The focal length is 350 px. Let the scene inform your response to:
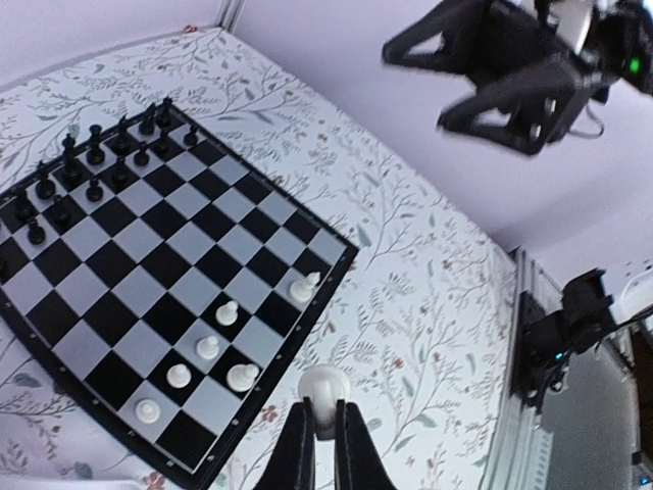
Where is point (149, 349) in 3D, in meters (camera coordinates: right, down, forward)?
(-0.122, 0.077, 0.215)

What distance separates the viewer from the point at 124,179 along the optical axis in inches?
10.84

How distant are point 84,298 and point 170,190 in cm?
12.8

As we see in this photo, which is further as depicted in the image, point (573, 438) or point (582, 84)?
point (573, 438)

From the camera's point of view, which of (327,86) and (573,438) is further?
(327,86)

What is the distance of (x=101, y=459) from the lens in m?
0.17

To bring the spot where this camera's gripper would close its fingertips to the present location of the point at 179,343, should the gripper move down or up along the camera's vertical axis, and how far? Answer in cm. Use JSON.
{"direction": "down", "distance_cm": 2.2}

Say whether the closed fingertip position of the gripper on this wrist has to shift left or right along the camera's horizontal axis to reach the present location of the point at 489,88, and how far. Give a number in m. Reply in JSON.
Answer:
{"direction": "right", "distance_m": 0.083}

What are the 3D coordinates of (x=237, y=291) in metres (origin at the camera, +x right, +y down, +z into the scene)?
(-0.070, 0.041, 0.274)

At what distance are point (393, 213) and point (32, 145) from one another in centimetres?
44.2

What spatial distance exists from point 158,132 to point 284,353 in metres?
0.26

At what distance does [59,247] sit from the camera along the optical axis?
21.7 cm

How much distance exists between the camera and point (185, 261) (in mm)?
266

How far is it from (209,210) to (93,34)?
36.1 centimetres

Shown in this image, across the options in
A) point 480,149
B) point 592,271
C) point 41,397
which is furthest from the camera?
point 480,149

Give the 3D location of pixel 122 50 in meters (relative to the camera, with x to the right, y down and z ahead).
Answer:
(-0.293, -0.277, 0.399)

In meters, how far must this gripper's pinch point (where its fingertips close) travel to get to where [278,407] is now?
0.18

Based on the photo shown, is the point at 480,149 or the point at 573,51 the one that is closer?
the point at 573,51

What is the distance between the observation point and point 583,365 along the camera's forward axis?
1.624 feet

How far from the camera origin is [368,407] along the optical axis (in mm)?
286

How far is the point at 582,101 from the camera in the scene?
0.14 metres

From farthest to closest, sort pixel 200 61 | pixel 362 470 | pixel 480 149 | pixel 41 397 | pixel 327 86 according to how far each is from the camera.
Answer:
pixel 327 86 → pixel 480 149 → pixel 200 61 → pixel 41 397 → pixel 362 470

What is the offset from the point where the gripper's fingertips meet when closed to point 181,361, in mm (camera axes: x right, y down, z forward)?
(-101, 34, 128)

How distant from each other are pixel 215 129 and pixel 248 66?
187 millimetres

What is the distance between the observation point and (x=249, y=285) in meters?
0.28

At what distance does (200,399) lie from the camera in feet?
0.70

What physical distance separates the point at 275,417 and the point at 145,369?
4.18 inches
